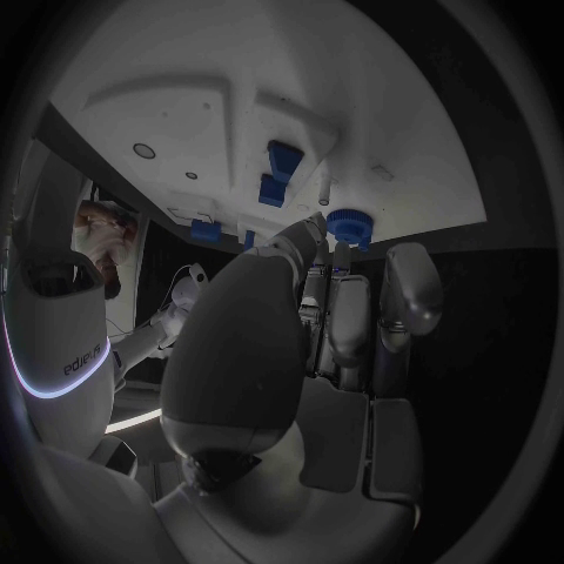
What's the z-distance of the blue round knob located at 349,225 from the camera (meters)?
0.170
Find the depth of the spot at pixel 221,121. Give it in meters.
0.072
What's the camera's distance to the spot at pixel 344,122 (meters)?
0.071
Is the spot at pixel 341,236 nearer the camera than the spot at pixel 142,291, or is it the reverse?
spot at pixel 341,236
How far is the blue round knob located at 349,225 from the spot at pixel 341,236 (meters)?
0.017
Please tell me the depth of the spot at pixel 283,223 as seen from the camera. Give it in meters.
0.244
